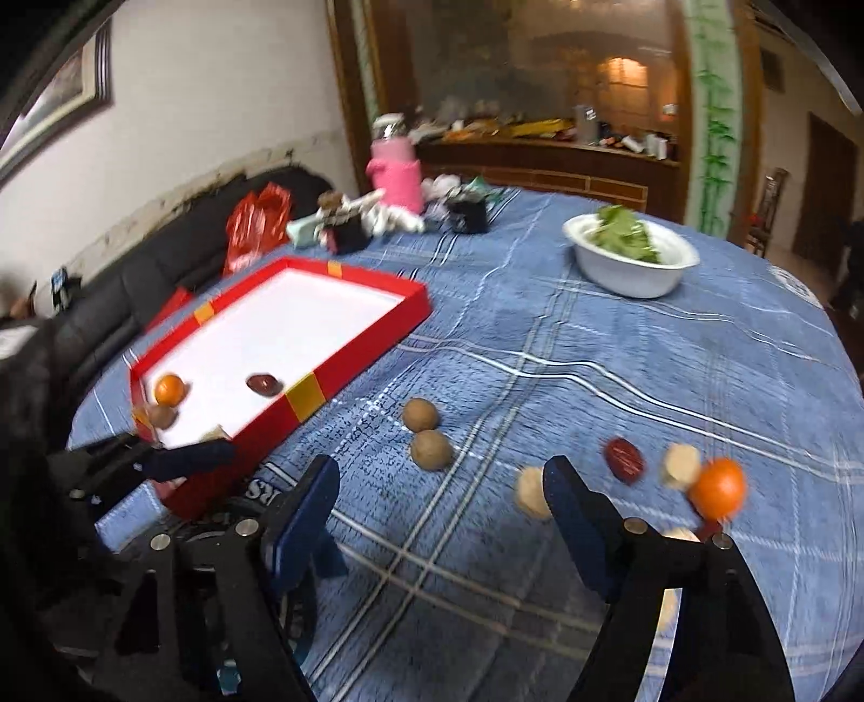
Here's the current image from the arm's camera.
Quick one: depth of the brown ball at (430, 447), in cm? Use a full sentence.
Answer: The range from the camera to the brown ball at (430, 447) is 17.4 cm.
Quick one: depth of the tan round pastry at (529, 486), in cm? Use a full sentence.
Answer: The range from the camera to the tan round pastry at (529, 486) is 15.6 cm.
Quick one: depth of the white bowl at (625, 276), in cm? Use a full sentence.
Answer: The range from the camera to the white bowl at (625, 276) is 27.0 cm.
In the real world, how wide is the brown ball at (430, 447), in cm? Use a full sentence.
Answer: The width of the brown ball at (430, 447) is 2.3 cm.
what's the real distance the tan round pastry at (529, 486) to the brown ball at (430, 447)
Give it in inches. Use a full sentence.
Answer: The brown ball at (430, 447) lies at a distance from the tan round pastry at (529, 486) of about 2.2 in.
